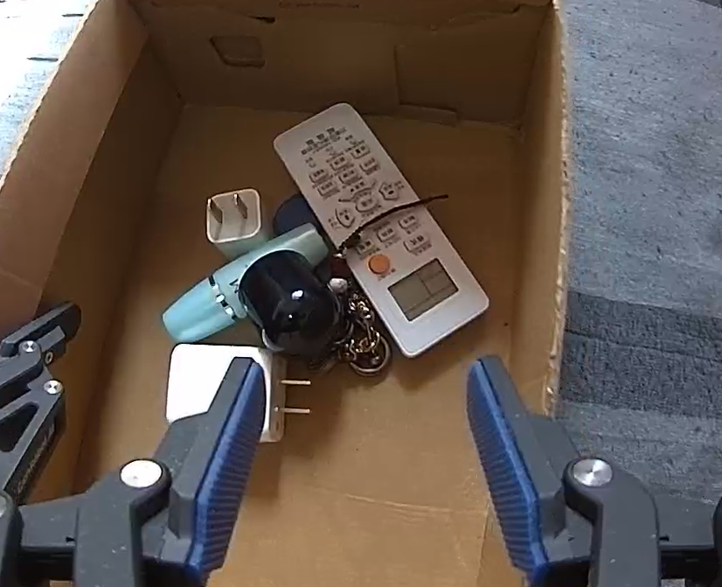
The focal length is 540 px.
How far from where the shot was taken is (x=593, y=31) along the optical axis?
29.8cm

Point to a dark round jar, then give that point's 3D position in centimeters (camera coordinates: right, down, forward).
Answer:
(292, 303), at (-2.9, 0.5, 22.5)

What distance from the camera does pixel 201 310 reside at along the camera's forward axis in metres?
0.248

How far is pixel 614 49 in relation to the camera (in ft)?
0.961

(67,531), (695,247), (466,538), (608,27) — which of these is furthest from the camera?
(608,27)

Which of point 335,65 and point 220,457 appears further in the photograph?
point 335,65

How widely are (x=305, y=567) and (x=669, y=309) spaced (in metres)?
0.217

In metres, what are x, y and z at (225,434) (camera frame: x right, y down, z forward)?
(-0.024, 0.025, 0.092)

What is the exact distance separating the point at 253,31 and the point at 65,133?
0.106 metres

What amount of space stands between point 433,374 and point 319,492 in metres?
0.077

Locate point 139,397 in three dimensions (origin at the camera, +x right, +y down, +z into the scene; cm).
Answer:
(-11.4, 5.6, 26.1)

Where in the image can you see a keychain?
(366, 338)

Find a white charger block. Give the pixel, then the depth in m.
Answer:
(196,380), 0.233 m

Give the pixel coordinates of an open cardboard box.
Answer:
(560, 168)

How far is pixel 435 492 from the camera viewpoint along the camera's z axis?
0.232 m

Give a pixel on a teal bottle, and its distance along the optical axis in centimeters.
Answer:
(200, 305), 24.8 centimeters

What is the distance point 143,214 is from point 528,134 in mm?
213

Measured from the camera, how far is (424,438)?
0.240 metres

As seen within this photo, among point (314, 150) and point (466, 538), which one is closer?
point (466, 538)

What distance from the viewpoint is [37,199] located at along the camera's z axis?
19.9 centimetres

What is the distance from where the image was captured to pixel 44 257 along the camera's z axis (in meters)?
0.207

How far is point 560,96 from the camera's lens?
16.1 centimetres

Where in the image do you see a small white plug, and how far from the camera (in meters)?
(235, 220), 0.253 meters
